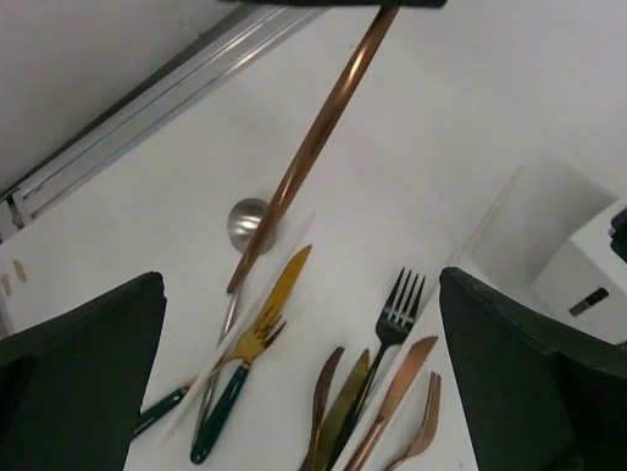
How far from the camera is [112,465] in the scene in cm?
11.2

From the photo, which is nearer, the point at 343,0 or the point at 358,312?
the point at 343,0

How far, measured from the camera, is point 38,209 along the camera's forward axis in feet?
1.74

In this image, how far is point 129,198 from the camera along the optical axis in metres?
0.49

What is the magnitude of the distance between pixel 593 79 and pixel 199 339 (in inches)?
16.35

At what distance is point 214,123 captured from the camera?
0.50 meters

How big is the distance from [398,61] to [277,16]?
16.7 cm

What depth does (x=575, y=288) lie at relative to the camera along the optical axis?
291 mm

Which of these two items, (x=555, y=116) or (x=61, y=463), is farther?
(x=555, y=116)

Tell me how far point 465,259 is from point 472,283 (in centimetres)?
27.9

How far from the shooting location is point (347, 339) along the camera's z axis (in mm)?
393

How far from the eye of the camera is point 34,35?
1.612 feet

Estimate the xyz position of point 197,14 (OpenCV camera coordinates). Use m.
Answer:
(-0.146, -0.278, 0.594)

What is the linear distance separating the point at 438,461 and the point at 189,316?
9.23 inches

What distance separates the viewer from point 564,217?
0.38 m

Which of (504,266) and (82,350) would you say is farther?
(504,266)

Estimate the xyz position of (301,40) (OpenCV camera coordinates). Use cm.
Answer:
(-1.2, -20.8, 50.8)

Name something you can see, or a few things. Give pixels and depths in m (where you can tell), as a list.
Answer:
- metal rail (133, 123): 0.538 m
- spoon handle (316, 142)
- dark fork (395, 312): 0.388 m
